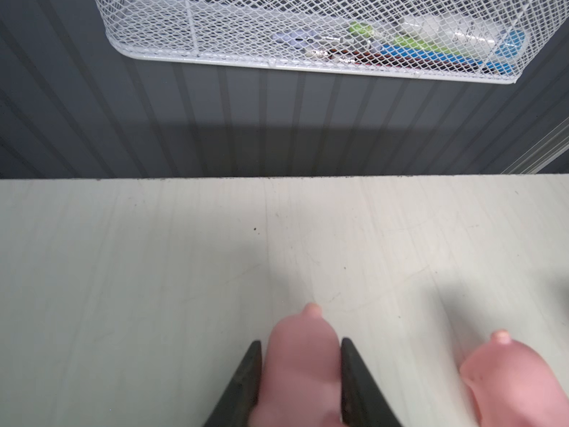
Looking at the spot at pixel (532, 372) and the spot at pixel (398, 243), the one further back is the spot at pixel (398, 243).
The image puts the spot at pixel (243, 286) at a depth of 5 inches.
Measured from the camera, the spot at pixel (13, 191) is 5 inches away.
The straight-line distance between the spot at pixel (532, 372) and the spot at pixel (243, 286) is 5 inches.
